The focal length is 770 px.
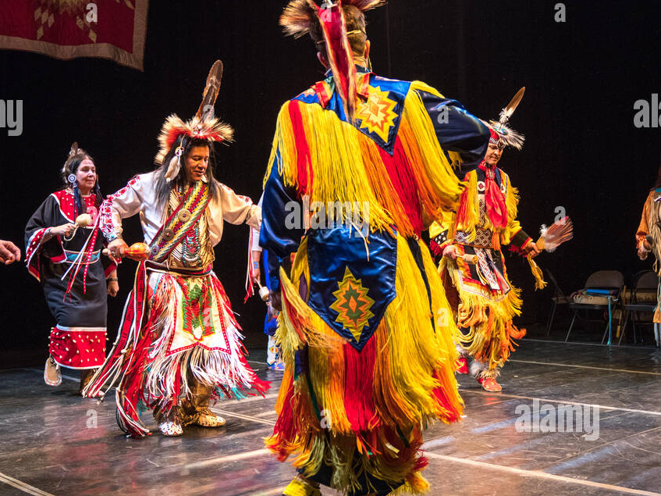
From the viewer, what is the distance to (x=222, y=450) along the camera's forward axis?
12.2 feet

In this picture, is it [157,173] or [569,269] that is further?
[569,269]

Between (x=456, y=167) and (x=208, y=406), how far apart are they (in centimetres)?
257

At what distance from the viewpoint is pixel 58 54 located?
23.6ft

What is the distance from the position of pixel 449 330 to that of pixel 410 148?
589 millimetres

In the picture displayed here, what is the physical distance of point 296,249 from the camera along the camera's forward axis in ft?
7.87

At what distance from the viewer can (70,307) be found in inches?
217

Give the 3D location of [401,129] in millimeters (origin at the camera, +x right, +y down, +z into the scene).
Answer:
(223, -373, 2414)

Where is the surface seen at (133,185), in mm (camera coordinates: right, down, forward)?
(-1076, -340, 4173)

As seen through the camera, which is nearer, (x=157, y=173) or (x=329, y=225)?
(x=329, y=225)

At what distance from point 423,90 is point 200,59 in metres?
6.20

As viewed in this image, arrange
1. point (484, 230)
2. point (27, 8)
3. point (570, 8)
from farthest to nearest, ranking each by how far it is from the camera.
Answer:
point (570, 8) → point (27, 8) → point (484, 230)

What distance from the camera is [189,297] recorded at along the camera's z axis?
411cm

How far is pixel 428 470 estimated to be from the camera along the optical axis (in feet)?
10.7

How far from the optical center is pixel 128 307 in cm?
418

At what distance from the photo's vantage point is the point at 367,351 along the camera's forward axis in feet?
7.70

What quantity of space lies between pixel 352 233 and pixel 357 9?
756 mm

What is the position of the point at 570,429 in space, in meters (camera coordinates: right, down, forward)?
(1.27, 0.97, 4.07)

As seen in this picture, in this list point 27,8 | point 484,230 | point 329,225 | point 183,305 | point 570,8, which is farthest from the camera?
point 570,8

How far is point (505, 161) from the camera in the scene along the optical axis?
9604 millimetres

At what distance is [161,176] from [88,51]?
3.82 meters

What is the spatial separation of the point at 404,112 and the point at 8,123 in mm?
5913
